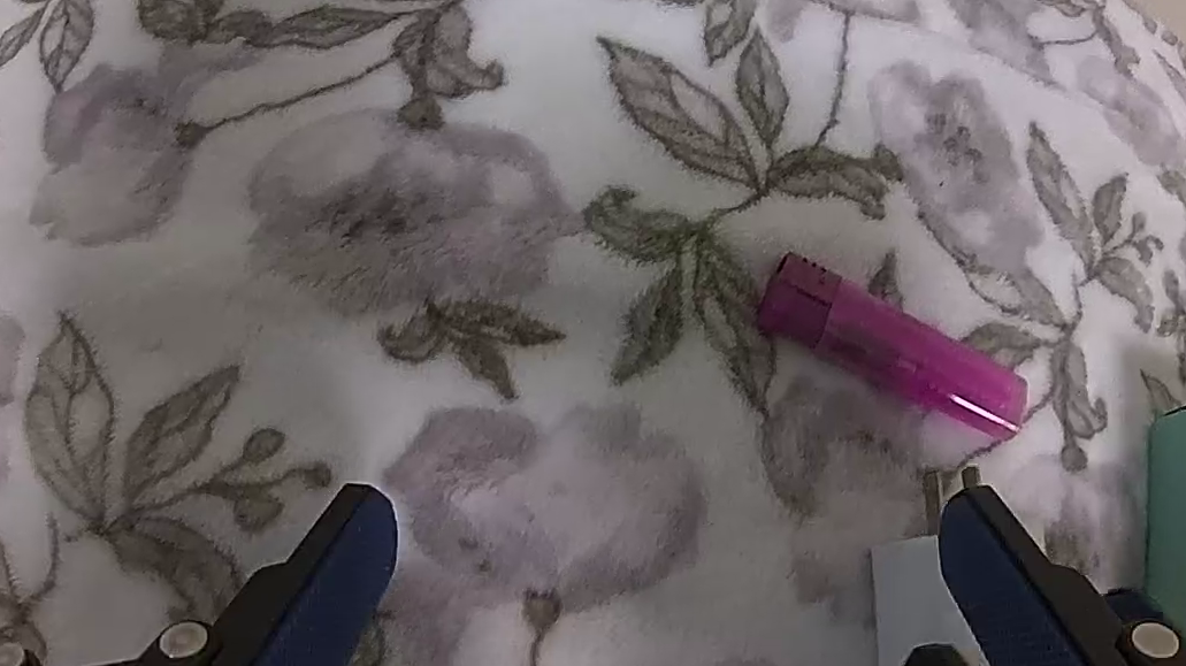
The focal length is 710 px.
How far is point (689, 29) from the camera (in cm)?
19.4
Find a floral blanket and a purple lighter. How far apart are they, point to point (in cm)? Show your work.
Floral blanket: pixel (273, 76), depth ≈ 15.4 cm
Purple lighter: pixel (810, 304), depth ≈ 16.4 cm
Offset across the image ≈ 14.6 cm
Depth offset = 16.4 - 15.4 = 1.0 cm
Distance = √(offset across the image² + depth offset²) = √(14.6² + 1.0²) = 14.6 cm
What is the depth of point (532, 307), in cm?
15.5
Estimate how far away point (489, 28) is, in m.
0.176
